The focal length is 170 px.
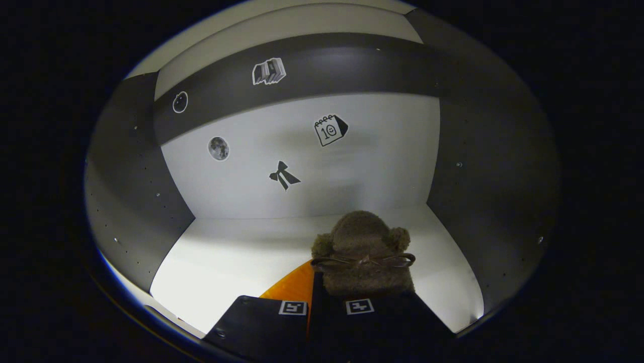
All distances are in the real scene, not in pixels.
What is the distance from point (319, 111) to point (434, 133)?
17.5 centimetres

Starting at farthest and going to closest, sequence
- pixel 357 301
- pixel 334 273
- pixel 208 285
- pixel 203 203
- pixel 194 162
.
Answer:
1. pixel 203 203
2. pixel 194 162
3. pixel 208 285
4. pixel 334 273
5. pixel 357 301

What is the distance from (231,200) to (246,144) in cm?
12.7

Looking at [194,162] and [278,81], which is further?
[194,162]

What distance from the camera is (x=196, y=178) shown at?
0.24 m

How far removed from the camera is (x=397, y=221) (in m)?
0.23

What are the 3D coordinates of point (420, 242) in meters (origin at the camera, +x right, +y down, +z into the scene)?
(0.137, 0.090, 0.184)

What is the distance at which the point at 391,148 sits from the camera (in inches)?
8.29

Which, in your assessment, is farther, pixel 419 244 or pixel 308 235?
pixel 308 235

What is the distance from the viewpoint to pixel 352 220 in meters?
0.15

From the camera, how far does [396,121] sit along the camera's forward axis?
7.43 inches

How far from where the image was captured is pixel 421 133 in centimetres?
19.4

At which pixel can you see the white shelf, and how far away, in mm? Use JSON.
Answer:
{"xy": [226, 257], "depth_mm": 197}

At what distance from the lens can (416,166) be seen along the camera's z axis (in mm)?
222

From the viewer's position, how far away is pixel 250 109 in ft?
0.59

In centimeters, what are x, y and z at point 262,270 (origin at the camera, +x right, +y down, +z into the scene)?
(-8.0, 12.9, 17.7)

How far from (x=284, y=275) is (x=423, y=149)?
279 millimetres

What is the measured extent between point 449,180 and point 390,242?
15.9cm
